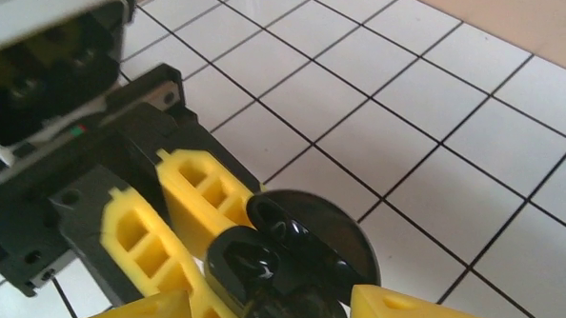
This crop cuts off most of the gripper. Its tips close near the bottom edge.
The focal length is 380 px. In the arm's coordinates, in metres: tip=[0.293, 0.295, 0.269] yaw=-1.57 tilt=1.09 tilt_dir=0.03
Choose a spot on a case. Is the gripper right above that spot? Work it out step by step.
Case: pixel (285, 303)
Going straight down, the gripper lands at: (270, 314)
Error right in the image ≈ 0.004 m
Error up in the image ≈ 0.003 m
Image right, in the arm's axes = (cos(yaw), sin(yaw)) = (cos(-1.57), sin(-1.57)) = (0.001, -1.000)
Image up, in the arm's axes = (-sin(yaw), cos(yaw)) = (1.000, 0.001)
Move = error right * image right + error up * image up = 0.004 * (0.001, -1.000) + 0.003 * (1.000, 0.001) = (0.003, -0.004) m
New position = tip + move = (0.293, 0.295) + (0.003, -0.004) = (0.296, 0.291) m
Distance to move = sqrt(0.003^2 + (-0.004)^2) = 0.005 m
Lined up (within 0.02 m)? 0.005 < 0.02, so yes
